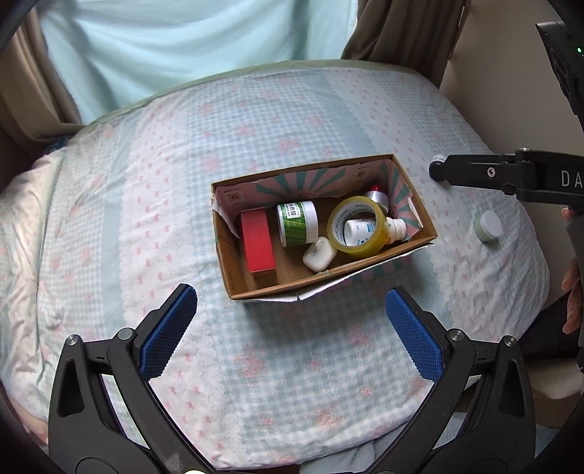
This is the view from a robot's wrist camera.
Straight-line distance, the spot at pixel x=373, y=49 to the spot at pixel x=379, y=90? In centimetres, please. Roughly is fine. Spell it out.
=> Twenty-eight centimetres
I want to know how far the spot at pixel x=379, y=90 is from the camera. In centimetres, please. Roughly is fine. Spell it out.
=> Fifty-nine centimetres
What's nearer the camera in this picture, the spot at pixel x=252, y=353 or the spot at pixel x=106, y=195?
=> The spot at pixel x=252, y=353
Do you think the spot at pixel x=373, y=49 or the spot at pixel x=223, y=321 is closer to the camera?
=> The spot at pixel x=223, y=321
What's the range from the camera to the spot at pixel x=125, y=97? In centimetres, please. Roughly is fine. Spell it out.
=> Sixty-nine centimetres
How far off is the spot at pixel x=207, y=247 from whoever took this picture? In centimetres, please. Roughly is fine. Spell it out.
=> Thirty-eight centimetres
